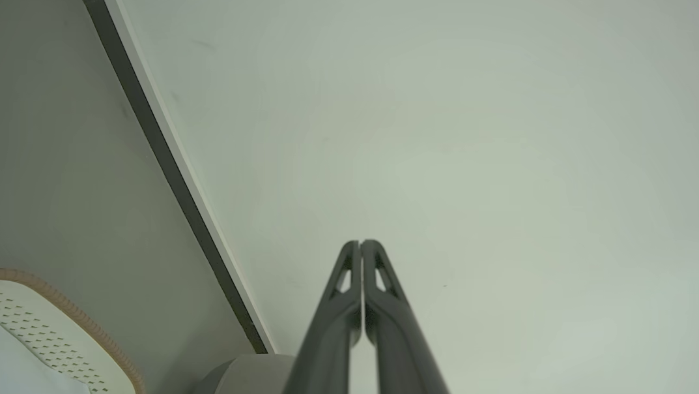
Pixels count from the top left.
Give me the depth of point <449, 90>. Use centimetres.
59.3
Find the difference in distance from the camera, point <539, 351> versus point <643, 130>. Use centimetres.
27.4
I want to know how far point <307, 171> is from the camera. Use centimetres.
68.8
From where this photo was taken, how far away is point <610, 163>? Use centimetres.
61.8
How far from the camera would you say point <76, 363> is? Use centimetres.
38.9
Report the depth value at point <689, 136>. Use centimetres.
57.8
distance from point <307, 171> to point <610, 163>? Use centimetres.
61.4
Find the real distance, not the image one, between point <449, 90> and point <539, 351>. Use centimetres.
78.0
